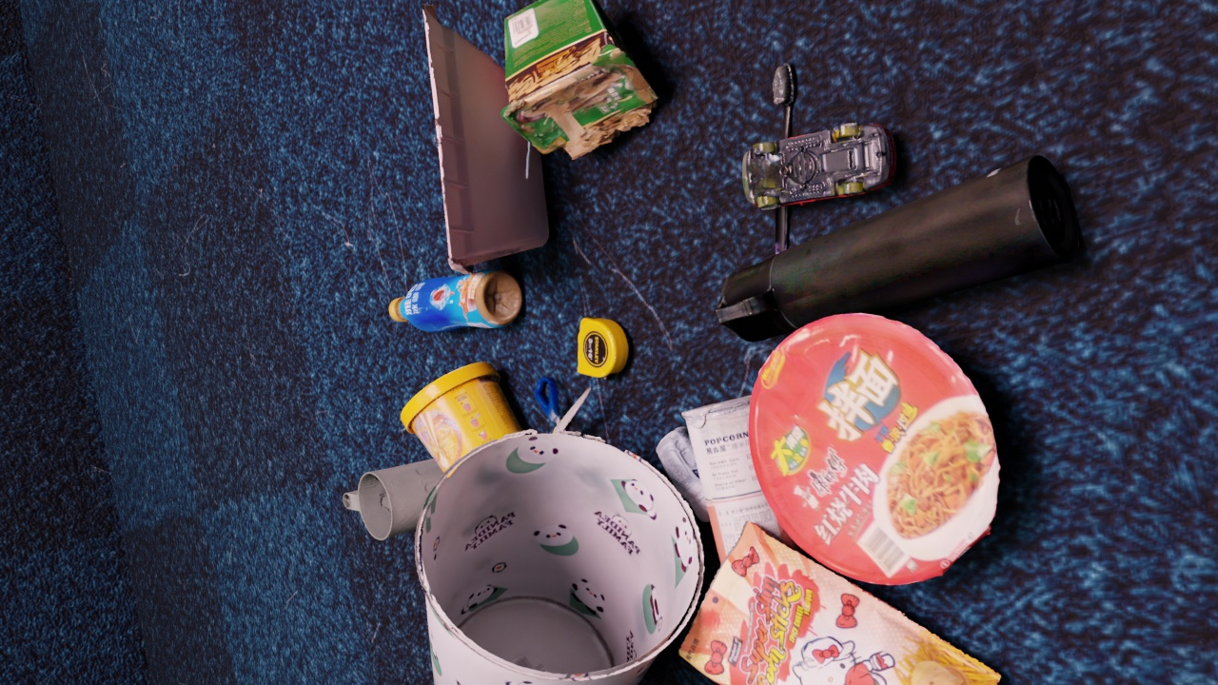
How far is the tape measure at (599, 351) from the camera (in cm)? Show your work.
Opposite edges: (601, 318), (601, 378)
Physical size parallel to the image plane ≈ 5.9 cm
Apparent size = 378 - 318 = 60 px
Focal length ≈ 870 px
Distance = focal length · physical size / apparent size = 870 · 5.9 / 60 = 85.5 cm
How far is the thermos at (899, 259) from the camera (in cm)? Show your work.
Opposite edges: (725, 326), (1074, 199)
Physical size parallel to the image plane ≈ 25.6 cm
Apparent size = √((1074 - 725)² + (326 - 199)²) = 371 px
Distance = focal length · physical size / apparent size = 870 · 25.6 / 371 = 60.0 cm
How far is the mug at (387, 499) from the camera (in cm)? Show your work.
Opposite edges: (344, 506), (441, 471)
Physical size parallel to the image plane ≈ 13.1 cm
Apparent size = √((441 - 344)² + (506 - 471)²) = 103 px
Distance = focal length · physical size / apparent size = 870 · 13.1 / 103 = 110.7 cm
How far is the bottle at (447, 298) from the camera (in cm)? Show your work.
Opposite edges: (388, 307), (523, 297)
Physical size parallel to the image plane ≈ 15.7 cm
Apparent size = √((523 - 388)² + (307 - 297)²) = 135 px
Distance = focal length · physical size / apparent size = 870 · 15.7 / 135 = 101.2 cm
